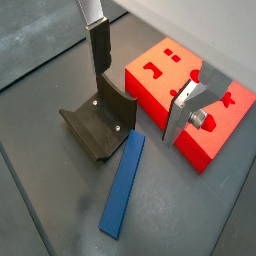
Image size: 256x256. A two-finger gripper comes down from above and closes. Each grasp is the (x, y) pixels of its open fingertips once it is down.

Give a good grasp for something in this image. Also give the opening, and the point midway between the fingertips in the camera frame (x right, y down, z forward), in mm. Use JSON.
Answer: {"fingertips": [[111, 173], [138, 186]], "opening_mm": 53, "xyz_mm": [-1, 72, 289]}

